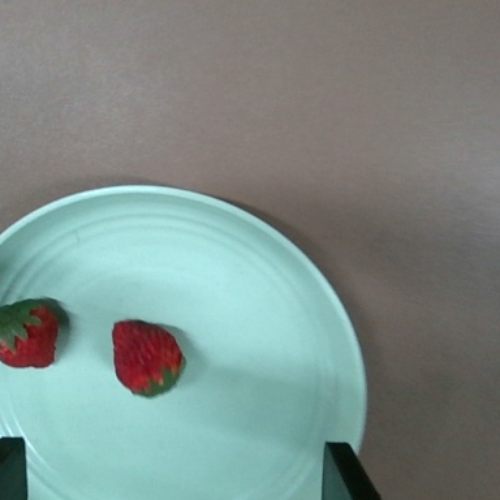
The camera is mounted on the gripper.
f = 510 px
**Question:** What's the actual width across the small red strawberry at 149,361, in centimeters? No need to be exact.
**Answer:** 3 cm.

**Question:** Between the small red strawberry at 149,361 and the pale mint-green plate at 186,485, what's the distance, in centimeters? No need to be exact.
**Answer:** 8 cm.

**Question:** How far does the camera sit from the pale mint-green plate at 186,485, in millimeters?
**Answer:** 264 mm.

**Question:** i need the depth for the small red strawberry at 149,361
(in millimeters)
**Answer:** 224 mm.

